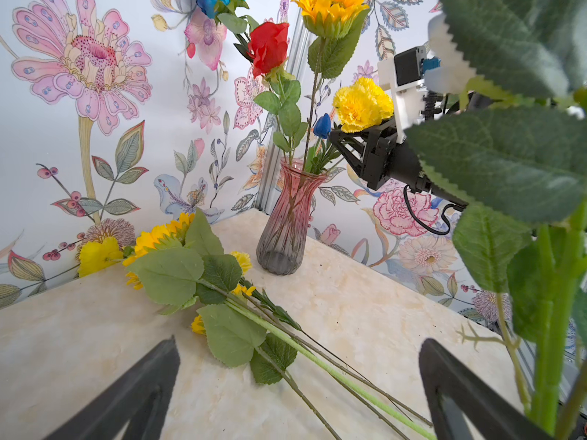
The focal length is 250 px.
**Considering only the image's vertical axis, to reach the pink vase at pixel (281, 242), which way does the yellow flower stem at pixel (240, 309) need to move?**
up

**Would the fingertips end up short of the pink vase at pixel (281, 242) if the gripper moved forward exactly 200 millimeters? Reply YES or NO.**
YES.

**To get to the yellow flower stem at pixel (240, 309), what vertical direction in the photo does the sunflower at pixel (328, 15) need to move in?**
down

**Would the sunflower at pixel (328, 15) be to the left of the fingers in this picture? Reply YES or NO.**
NO.

